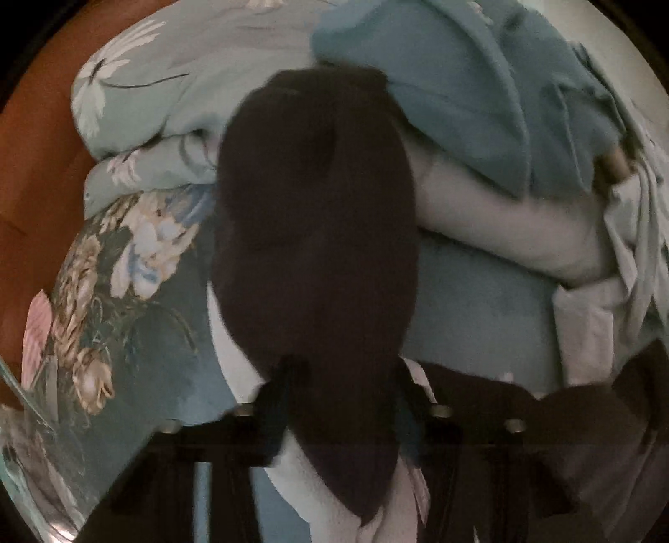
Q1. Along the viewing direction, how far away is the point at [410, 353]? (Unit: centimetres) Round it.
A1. about 17 centimetres

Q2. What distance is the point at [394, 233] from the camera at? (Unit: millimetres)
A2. about 138 millimetres

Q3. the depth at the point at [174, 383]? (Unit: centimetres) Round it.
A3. about 18 centimetres

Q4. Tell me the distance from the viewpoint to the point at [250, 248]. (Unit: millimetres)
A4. about 153 millimetres

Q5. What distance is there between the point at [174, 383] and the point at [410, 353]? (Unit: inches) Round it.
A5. about 8 inches

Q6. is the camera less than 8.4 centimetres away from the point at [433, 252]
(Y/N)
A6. N

